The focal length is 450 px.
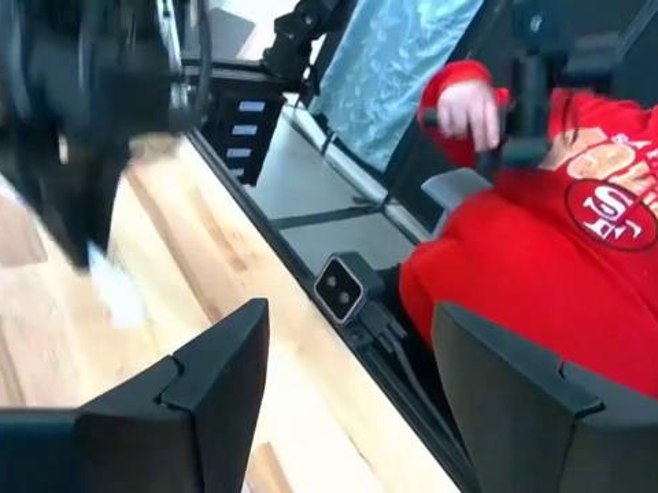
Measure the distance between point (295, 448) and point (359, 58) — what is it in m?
2.52

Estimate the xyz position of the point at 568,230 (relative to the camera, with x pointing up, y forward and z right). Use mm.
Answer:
(15, 439, 233)

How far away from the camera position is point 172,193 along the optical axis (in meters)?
0.43

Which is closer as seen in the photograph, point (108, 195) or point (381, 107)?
point (108, 195)

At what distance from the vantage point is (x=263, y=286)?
0.38 meters

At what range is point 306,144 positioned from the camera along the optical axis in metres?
2.70

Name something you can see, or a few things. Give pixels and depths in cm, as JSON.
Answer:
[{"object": "red sweatshirt", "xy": [586, 233], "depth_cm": 42.8}]

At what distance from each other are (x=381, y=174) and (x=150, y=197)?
84.63 inches

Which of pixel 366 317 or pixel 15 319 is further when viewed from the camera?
pixel 366 317

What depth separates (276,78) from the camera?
2.396ft

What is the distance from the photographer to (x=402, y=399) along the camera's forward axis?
347 mm

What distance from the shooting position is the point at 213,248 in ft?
1.30

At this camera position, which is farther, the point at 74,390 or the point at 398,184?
the point at 398,184

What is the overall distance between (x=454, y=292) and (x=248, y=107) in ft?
1.45

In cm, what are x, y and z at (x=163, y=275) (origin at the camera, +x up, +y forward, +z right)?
(-2.4, 35.2, -13.3)

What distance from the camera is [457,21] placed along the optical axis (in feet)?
6.69

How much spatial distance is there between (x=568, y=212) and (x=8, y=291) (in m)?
0.48

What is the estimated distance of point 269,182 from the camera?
2182 mm
